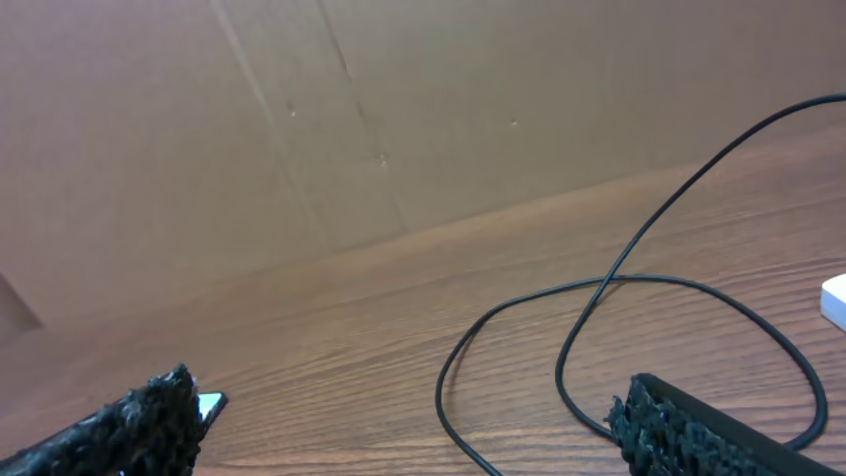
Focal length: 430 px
How far to go forward till I'm level with the white adapter at pixel [833, 298], in inches? Leave out the unit. Answer: 6.6
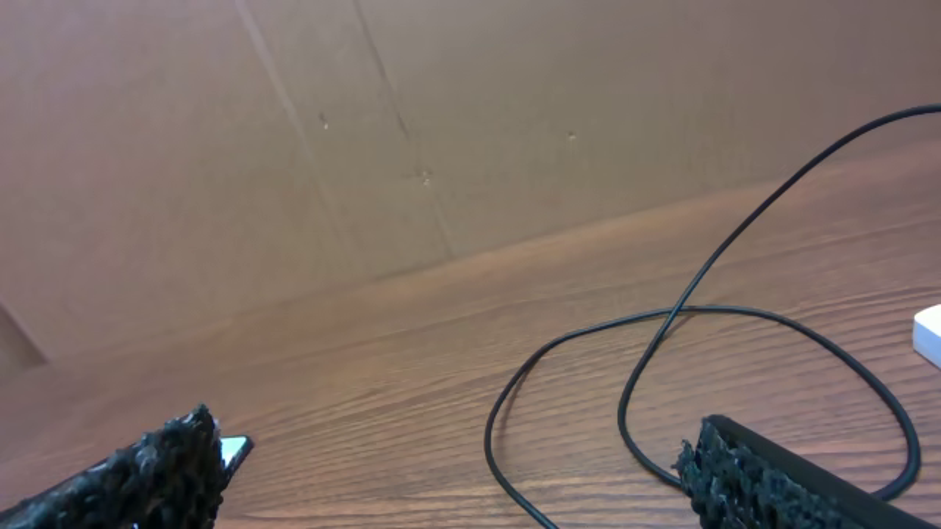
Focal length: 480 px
How far to go forward till I'm level with the white adapter at pixel [927, 331], in inches? Leave out the unit. Answer: 6.6
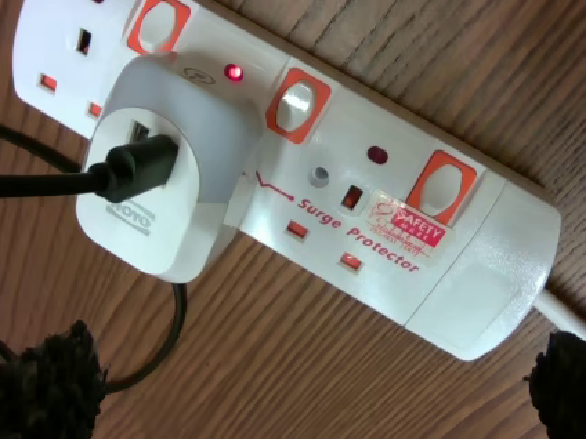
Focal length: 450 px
How far to go forward till I'm level with the white adapter at pixel [163, 231], in inches? Leave out the unit. Answer: 1.6
